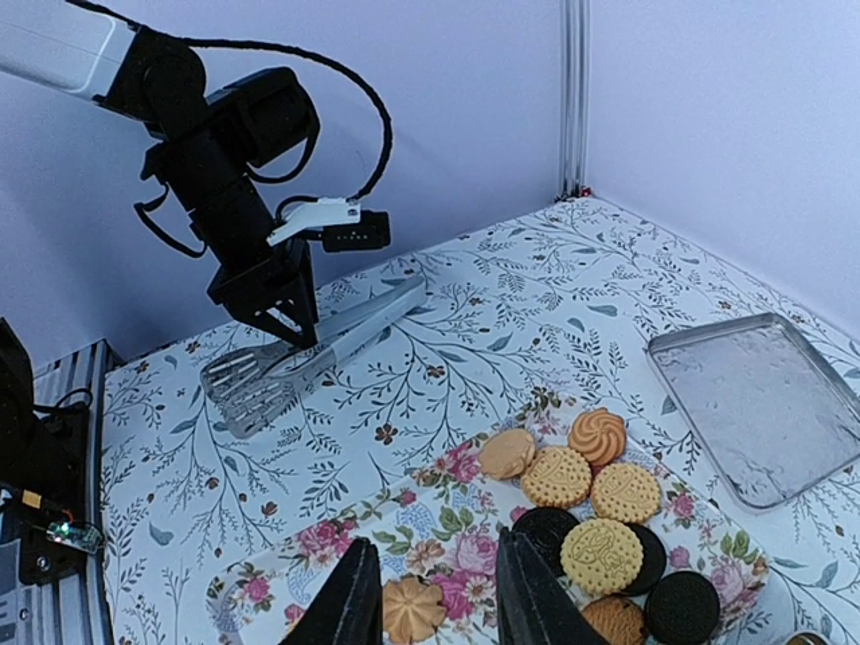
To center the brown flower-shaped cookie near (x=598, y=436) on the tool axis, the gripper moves 4.4 inches to the right and 4.2 inches down.
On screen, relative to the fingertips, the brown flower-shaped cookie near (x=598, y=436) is higher.
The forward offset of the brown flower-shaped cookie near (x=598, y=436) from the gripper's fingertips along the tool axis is 6.6 inches.
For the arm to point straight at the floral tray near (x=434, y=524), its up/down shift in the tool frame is 5.8 inches down.
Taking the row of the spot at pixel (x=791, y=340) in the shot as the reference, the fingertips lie below it.
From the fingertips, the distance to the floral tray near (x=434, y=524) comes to 7.7 inches.
